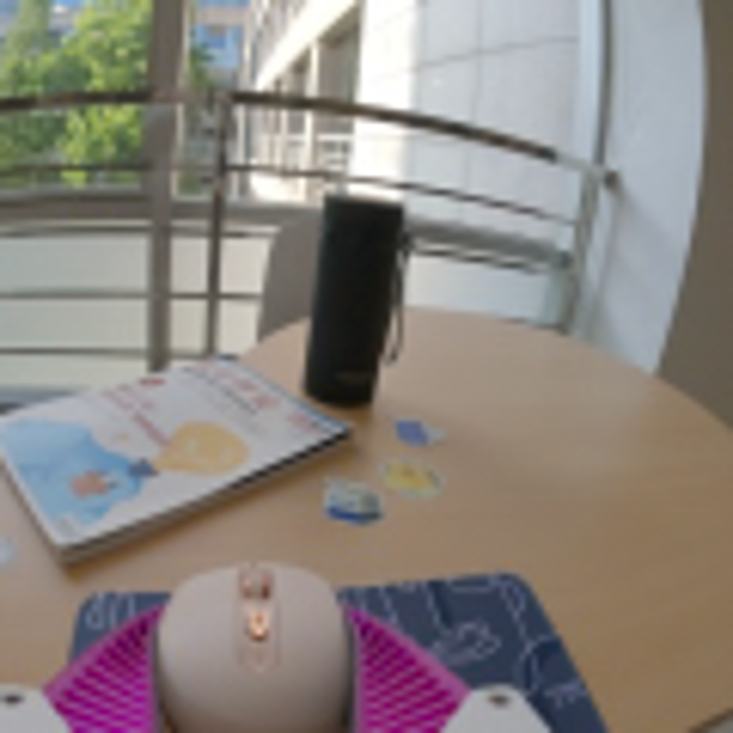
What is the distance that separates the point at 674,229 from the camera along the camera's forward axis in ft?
4.907

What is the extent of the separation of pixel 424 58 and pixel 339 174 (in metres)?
1.740

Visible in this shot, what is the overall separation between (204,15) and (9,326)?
48.64 inches

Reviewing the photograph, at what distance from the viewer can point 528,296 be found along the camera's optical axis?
81.66 inches

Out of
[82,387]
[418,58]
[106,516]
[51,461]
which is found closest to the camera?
[106,516]

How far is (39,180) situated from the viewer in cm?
140.0

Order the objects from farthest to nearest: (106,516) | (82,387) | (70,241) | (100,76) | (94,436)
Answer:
(82,387)
(70,241)
(100,76)
(94,436)
(106,516)

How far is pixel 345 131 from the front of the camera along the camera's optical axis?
1617mm

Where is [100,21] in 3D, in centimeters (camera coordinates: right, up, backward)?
(-72.8, 109.3, -123.0)

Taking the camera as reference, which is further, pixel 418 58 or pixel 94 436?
pixel 418 58

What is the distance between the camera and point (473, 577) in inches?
14.41

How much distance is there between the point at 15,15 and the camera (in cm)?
111.7

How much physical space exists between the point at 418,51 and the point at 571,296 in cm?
183.0

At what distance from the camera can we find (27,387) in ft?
5.278

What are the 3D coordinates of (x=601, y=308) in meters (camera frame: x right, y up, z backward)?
(0.907, 0.232, -1.888)

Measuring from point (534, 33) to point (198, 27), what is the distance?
5.263 ft

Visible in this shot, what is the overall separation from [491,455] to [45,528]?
416 mm

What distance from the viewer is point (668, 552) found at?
43.0 cm

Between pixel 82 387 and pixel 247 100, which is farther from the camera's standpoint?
pixel 82 387

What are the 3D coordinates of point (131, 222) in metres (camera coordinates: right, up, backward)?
(-0.721, 0.472, -1.536)

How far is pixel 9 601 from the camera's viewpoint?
0.830ft

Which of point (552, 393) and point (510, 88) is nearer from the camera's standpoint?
point (552, 393)

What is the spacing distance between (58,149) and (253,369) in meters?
1.323
